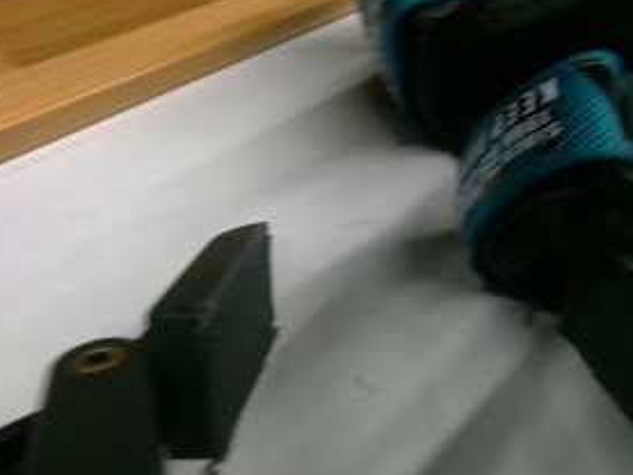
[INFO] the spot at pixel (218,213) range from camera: 13.7 centimetres
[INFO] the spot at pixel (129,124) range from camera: 15.2 centimetres
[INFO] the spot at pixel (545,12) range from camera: 9.6 centimetres
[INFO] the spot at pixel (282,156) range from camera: 14.9 centimetres
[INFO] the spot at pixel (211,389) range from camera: 7.0 centimetres
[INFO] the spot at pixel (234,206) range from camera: 13.8 centimetres
